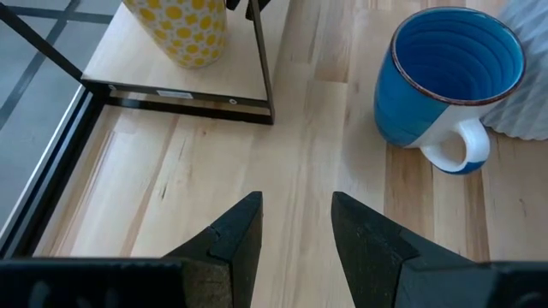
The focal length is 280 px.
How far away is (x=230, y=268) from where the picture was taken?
57 millimetres

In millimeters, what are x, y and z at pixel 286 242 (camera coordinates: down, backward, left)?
(77, -247, -9)

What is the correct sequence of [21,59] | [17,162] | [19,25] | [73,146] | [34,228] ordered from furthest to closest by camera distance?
[21,59] → [17,162] → [73,146] → [34,228] → [19,25]

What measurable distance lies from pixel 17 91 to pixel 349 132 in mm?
1882

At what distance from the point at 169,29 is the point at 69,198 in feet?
0.656

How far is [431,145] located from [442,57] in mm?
75

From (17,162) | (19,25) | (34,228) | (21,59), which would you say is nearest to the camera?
(19,25)

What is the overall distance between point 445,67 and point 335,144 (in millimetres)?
117

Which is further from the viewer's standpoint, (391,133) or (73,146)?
(73,146)

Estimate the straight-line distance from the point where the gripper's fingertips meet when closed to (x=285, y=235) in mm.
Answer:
150

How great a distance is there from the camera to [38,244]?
0.263 meters

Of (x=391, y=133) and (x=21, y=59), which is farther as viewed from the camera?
(x=21, y=59)

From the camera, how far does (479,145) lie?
0.186m

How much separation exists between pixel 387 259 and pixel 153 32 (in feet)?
0.783

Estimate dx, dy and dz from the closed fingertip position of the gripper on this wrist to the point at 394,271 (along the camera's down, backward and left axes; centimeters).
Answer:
(0.7, 4.7, -1.7)

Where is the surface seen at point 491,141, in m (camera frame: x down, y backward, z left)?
(-0.015, -0.270, -0.212)

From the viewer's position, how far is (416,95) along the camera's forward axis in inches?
7.29

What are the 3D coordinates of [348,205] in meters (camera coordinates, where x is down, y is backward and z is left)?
(0.016, -0.090, -0.024)

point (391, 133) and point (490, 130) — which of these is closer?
point (391, 133)

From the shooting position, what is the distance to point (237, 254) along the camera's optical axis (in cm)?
6.3

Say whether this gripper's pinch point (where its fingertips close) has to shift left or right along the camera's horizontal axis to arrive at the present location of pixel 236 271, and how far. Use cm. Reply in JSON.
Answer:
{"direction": "left", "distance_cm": 1.9}

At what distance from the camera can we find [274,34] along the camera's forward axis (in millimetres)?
286

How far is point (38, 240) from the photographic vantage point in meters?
0.263

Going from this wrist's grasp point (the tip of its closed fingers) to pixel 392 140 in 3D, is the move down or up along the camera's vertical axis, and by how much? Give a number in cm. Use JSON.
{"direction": "up", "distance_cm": 3.4}

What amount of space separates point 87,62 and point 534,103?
41.3cm

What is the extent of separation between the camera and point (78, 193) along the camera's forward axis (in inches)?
11.04

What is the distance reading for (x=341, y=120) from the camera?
0.956ft
